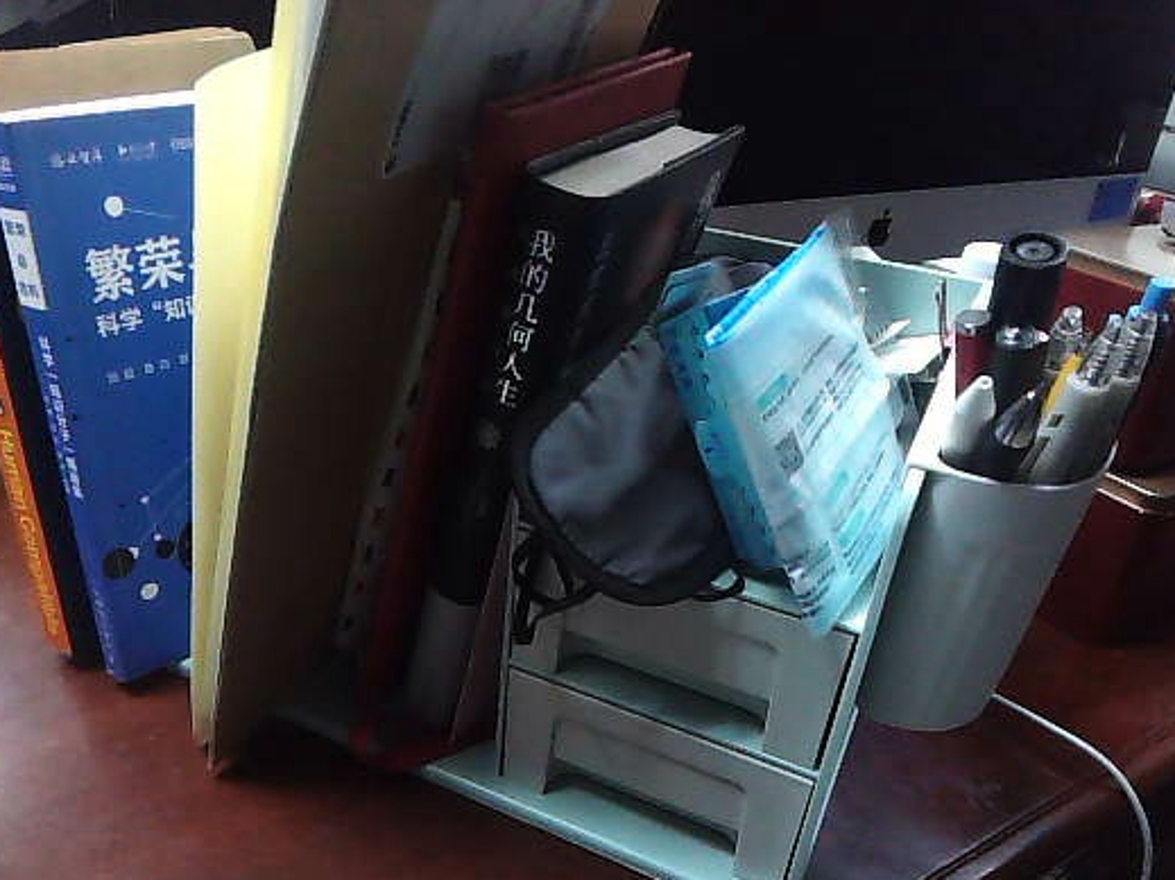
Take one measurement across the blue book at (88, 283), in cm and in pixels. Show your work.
Actual span ≈ 18.3 cm
Opposite edges: (88, 105), (88, 577)
Apparent span = 577 − 105 = 472 px
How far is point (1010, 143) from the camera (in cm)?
85.2
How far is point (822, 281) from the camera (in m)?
0.313
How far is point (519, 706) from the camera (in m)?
0.394
